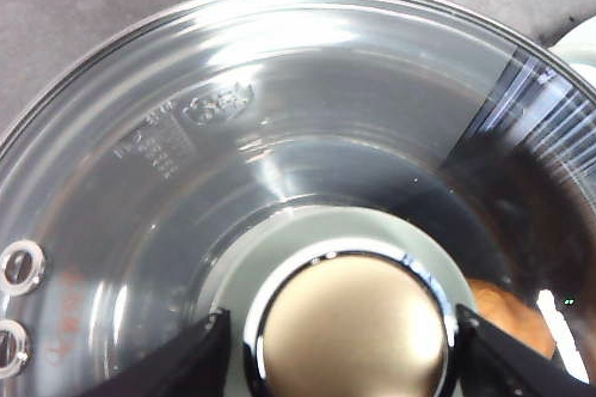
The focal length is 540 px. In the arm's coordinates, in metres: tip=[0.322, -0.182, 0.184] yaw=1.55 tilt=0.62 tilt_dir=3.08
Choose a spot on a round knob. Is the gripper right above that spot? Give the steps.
Round knob: at (354, 348)
Where the gripper would land: (340, 324)
Error right in the image: about 0.003 m
Error up in the image: about -0.006 m
Image right, in the arm's axes = (cos(yaw), sin(yaw)) = (cos(1.55), sin(1.55)) = (0.021, 1.000)
Image up, in the arm's axes = (-sin(yaw), cos(yaw)) = (-1.000, 0.021)
Move = error right * image right + error up * image up = 0.003 * (0.021, 1.000) + (-0.006) * (-1.000, 0.021) = (0.006, 0.003) m
Goal = tip + move = (0.322, -0.182) + (0.006, 0.003) = (0.328, -0.179) m
Distance to move = sqrt(0.006^2 + 0.003^2) = 0.007 m
Lined up (within 0.02 m)? 0.007 < 0.02, so yes
